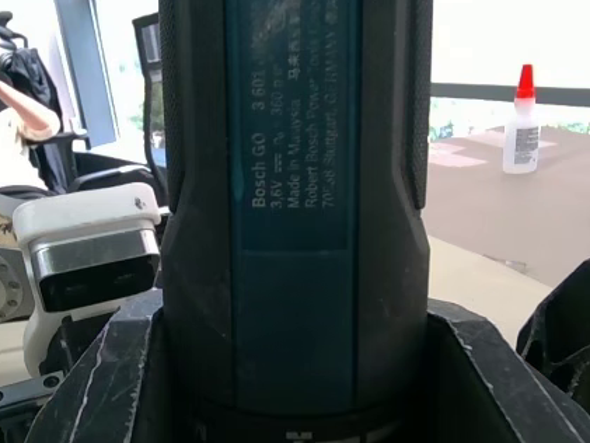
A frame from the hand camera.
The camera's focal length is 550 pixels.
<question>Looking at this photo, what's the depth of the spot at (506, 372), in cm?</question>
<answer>6.6cm</answer>
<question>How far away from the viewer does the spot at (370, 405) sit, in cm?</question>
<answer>7.1cm</answer>
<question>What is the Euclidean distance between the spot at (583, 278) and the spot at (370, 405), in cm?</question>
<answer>7.6cm</answer>
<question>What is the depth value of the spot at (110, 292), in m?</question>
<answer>0.176m</answer>
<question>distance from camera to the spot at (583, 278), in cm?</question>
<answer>12.4cm</answer>
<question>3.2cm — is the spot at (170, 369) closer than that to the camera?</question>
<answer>no</answer>
